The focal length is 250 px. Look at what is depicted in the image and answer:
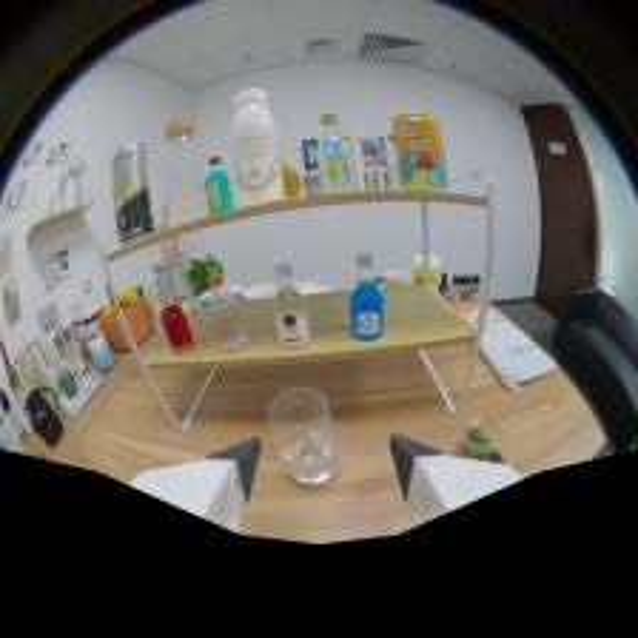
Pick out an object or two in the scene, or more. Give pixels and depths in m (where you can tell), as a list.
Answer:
- black office chair (596,354)
- two-tier shelf (306,203): 0.211 m
- dark wooden door (559,200)
- empty glass (303,434)
- wooden table (357,405): 0.406 m
- air vent (383,44)

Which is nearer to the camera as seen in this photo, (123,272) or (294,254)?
(123,272)

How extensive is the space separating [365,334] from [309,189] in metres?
1.84

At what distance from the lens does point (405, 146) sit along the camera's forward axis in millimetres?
200

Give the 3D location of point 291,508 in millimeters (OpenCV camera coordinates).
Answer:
(-34, 238, 248)

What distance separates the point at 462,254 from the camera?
6.586 feet

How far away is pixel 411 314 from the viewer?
340 millimetres

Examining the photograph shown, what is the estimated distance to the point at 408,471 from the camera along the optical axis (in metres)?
0.09

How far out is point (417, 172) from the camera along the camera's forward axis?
0.679 ft

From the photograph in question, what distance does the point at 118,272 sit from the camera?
0.94 m

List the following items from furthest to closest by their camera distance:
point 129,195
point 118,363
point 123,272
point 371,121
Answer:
point 371,121, point 123,272, point 118,363, point 129,195

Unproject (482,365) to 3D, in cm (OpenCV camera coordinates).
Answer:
(34.5, 9.5, 43.7)

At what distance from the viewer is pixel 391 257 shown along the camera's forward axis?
2.05 metres

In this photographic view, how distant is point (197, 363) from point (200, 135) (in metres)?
2.28

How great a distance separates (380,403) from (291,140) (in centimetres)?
202.4

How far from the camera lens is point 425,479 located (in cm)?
7.2

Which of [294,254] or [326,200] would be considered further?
[294,254]

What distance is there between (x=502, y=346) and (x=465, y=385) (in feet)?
0.82
